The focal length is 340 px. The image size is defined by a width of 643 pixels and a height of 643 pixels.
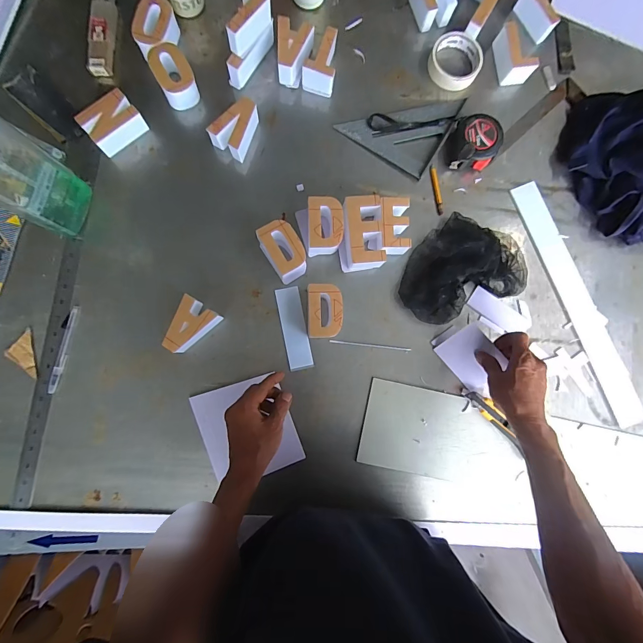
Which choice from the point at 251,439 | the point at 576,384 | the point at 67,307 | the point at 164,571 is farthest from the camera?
the point at 576,384

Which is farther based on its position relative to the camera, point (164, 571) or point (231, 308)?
point (231, 308)

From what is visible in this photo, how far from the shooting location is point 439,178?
608 mm

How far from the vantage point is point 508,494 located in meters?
0.566

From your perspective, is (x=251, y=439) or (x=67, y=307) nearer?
(x=251, y=439)

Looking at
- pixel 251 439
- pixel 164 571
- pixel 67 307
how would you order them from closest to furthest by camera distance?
pixel 164 571, pixel 251 439, pixel 67 307

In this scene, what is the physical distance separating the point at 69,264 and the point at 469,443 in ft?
2.340

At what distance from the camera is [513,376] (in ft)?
1.531

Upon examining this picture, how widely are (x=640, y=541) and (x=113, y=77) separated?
3.895 feet

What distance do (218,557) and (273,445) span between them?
128 millimetres

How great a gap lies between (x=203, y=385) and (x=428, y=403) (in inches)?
14.55

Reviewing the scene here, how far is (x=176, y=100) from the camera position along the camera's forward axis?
56.7 cm

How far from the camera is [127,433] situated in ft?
1.790

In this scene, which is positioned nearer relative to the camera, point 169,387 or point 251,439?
point 251,439

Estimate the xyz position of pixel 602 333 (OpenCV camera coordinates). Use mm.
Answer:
(500, 21, 613)

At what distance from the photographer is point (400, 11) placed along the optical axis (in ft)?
2.061

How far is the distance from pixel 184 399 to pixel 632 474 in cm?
77.1

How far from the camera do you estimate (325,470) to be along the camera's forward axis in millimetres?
552

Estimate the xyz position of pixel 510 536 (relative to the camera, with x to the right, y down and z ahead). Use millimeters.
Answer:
(297, 338, 541)

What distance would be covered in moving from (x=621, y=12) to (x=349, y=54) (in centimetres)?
55.4

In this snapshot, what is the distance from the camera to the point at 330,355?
566mm

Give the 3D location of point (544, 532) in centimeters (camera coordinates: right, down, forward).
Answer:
(25.9, 24.4, 39.9)

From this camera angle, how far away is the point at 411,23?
634 mm
